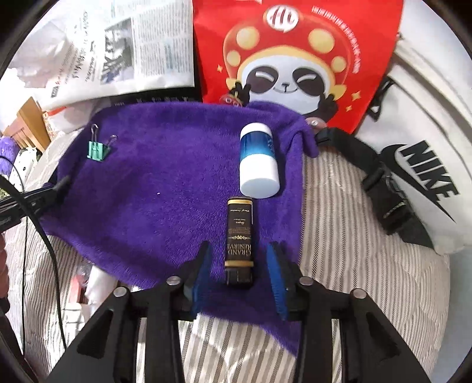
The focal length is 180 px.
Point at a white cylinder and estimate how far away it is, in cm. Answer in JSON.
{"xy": [259, 181], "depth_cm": 15.3}
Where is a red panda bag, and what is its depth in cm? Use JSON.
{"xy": [317, 59], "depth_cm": 14.0}
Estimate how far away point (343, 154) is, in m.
0.215
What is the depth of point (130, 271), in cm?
10.8
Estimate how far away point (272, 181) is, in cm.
15.1
